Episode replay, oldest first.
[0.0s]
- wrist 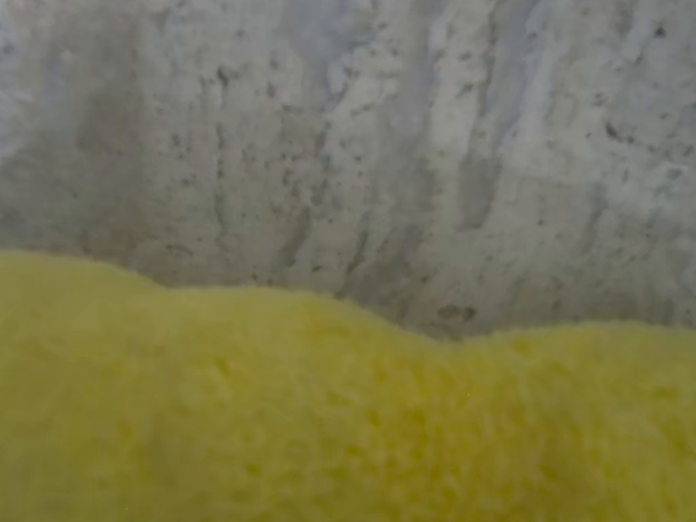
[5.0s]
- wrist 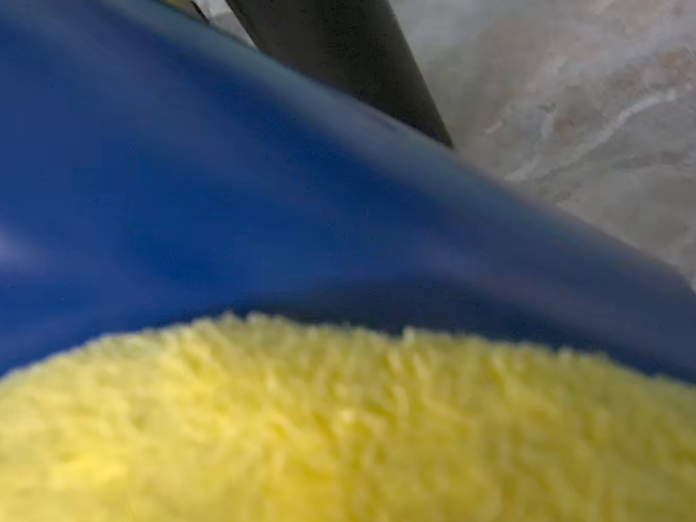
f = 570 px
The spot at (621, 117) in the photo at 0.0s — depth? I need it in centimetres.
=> 9.1cm.
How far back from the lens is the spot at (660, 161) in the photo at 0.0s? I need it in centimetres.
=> 9.3cm.
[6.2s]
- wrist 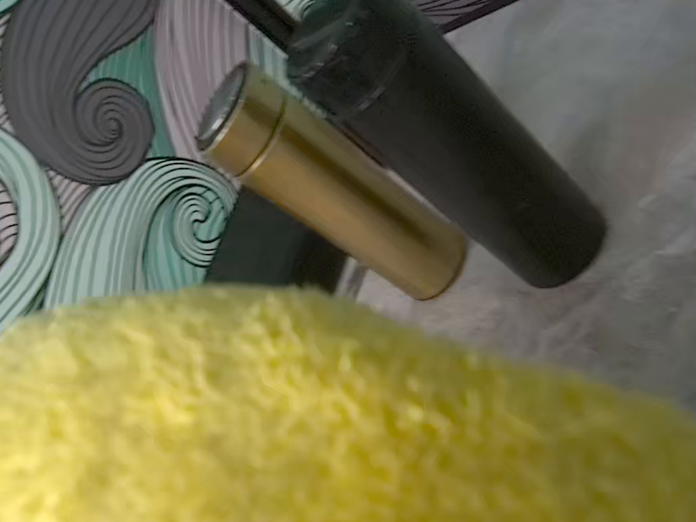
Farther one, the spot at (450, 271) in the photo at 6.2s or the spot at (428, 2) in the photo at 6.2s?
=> The spot at (428, 2) in the photo at 6.2s.
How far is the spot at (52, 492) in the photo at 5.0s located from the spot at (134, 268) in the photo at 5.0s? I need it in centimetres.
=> 2.2cm.
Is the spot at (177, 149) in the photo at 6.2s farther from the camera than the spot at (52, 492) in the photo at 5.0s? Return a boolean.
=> True
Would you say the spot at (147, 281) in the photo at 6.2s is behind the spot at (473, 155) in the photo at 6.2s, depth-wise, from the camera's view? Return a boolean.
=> True
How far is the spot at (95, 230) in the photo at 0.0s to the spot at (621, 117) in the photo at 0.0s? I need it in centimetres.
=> 7.9cm.
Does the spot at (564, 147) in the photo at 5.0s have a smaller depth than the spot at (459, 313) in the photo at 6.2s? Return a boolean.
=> True
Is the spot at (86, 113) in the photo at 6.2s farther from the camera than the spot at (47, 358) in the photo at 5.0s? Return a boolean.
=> True
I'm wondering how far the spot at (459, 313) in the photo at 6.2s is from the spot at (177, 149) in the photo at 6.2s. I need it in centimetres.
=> 44.1cm.
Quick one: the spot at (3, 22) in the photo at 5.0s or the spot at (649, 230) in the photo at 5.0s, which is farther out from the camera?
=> The spot at (649, 230) in the photo at 5.0s.
